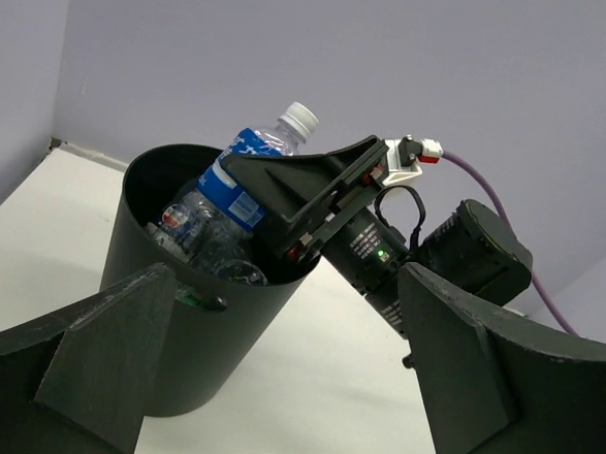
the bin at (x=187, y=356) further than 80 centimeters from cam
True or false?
false

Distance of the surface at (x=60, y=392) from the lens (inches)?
3.1 inches

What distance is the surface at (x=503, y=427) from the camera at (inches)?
3.0 inches

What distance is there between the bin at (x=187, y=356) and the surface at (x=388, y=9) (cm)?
56.9 centimeters

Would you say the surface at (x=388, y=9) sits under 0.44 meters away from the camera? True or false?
false

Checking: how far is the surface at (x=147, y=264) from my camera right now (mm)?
312 millimeters

